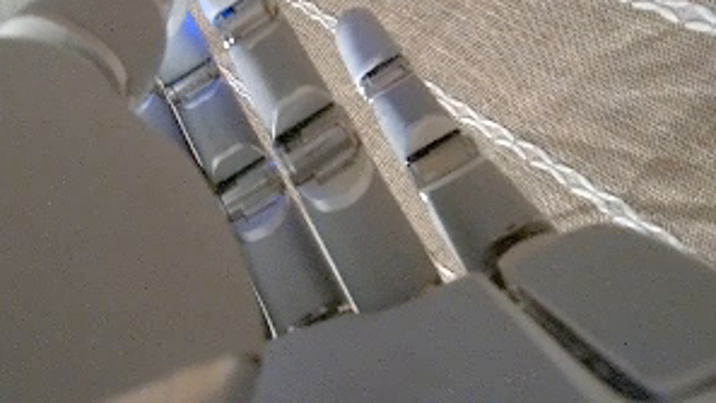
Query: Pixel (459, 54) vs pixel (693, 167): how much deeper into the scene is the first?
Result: That's about 0.081 m.
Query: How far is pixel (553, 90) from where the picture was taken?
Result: Pixel (553, 90) sits about 0.394 m away.
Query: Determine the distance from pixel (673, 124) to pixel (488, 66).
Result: Straight line: 0.118 m.
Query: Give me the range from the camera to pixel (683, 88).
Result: It's roughly 0.353 m from the lens.
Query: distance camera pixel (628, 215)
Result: It's about 0.371 m away.
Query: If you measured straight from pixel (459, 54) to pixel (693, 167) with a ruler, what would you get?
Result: I'd say 0.162 m.
